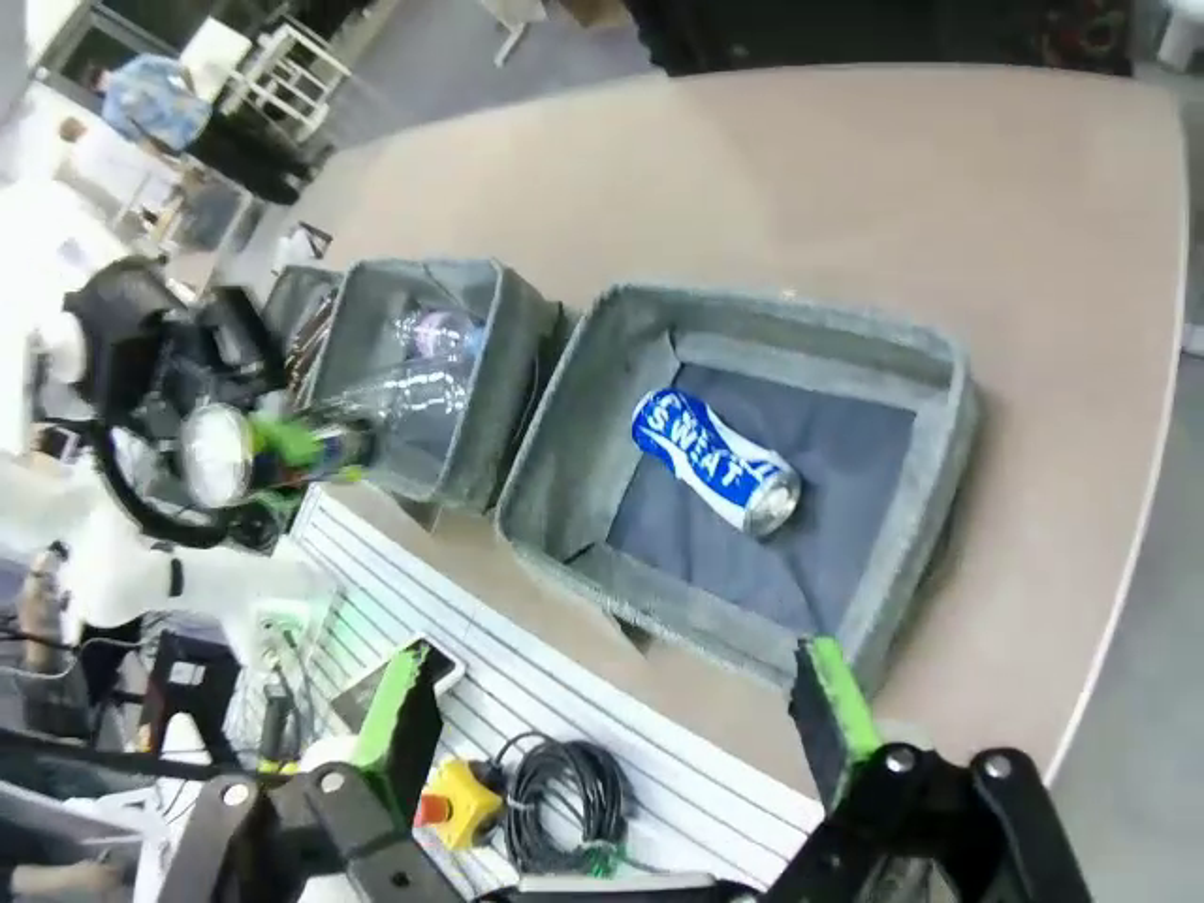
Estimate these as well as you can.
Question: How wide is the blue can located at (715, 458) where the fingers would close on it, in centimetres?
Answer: roughly 4.9 cm

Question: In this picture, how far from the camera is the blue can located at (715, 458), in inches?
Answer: Roughly 17.4 in from the viewpoint.

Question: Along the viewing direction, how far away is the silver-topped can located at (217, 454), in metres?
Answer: Around 0.306 m.

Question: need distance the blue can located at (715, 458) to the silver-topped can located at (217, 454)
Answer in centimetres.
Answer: Approximately 30.2 cm.

